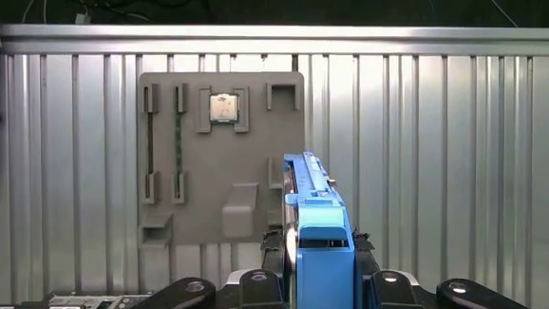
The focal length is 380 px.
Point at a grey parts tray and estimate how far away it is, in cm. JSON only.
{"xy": [217, 132], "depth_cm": 46.8}
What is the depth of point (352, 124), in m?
0.49
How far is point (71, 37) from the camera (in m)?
0.47
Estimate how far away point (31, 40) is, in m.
0.47
